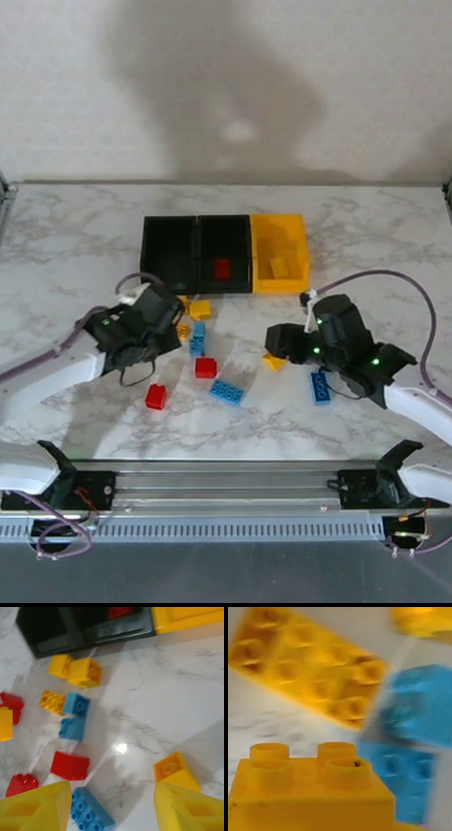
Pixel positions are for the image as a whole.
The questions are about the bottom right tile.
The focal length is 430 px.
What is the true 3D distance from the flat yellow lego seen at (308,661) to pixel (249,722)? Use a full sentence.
Going straight from the flat yellow lego seen at (308,661) to pixel (249,722) covers 38 mm.

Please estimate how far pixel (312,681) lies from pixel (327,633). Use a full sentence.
Pixel (327,633) lies at a distance from pixel (312,681) of about 20 mm.

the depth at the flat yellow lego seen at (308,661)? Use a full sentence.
The flat yellow lego seen at (308,661) lies at roughly 169 mm from the camera.

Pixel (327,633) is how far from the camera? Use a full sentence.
From the viewpoint of this photo, pixel (327,633) is 172 mm away.

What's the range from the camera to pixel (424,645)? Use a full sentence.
The camera sees pixel (424,645) at a depth of 209 mm.

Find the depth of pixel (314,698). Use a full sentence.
From where the picture was taken, pixel (314,698) is about 167 mm away.

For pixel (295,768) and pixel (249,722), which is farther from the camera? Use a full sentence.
In terms of distance to the camera, between pixel (295,768) and pixel (249,722) the larger belongs to pixel (249,722).

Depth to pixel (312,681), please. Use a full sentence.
The distance from the camera to pixel (312,681) comes out to 170 mm.

